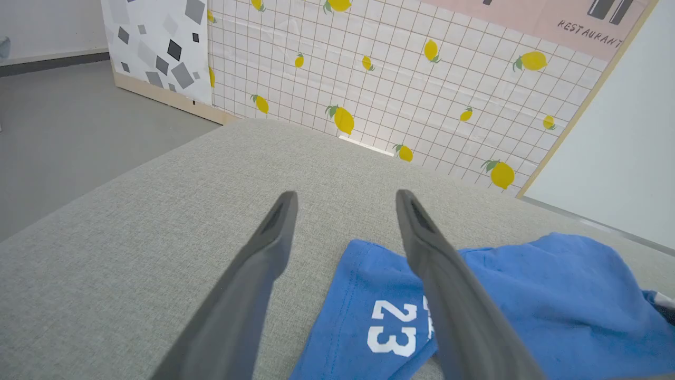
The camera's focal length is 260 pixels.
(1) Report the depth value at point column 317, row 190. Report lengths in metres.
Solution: 0.309 metres
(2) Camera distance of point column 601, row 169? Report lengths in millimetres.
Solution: 927 millimetres
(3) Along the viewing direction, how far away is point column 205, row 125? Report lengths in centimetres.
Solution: 109.3 centimetres
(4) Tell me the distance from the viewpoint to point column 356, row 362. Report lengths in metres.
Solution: 0.161 metres
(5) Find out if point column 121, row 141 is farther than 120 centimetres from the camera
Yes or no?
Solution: no
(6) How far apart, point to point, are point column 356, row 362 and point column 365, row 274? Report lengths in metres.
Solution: 0.064 metres
